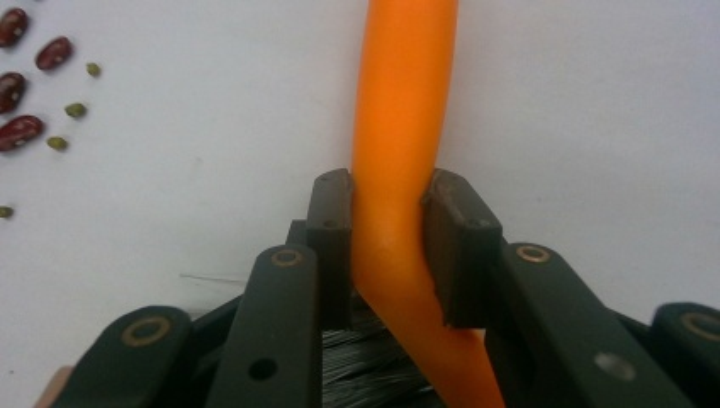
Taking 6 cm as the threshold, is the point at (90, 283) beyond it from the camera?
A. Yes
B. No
A
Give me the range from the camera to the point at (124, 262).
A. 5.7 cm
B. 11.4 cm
B
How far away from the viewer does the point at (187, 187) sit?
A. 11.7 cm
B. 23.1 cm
A
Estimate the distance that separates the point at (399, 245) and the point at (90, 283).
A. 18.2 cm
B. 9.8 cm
B
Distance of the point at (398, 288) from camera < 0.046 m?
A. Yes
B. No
B
